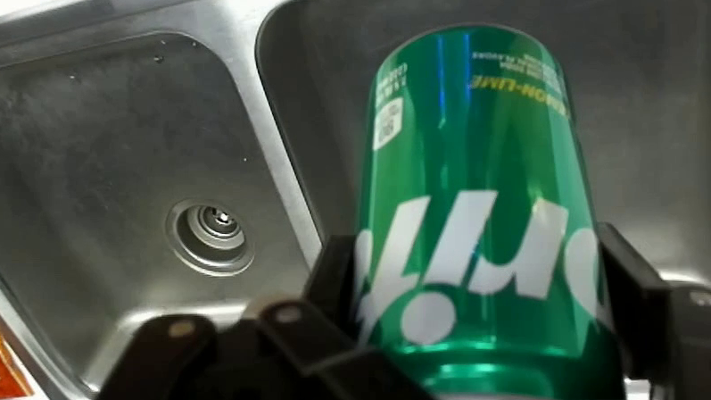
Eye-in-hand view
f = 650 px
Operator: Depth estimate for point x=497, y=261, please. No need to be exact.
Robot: 5 inches
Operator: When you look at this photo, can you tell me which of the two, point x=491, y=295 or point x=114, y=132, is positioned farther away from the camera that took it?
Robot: Point x=114, y=132
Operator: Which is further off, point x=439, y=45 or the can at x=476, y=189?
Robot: Point x=439, y=45
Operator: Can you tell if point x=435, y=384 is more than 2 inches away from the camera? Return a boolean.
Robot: True
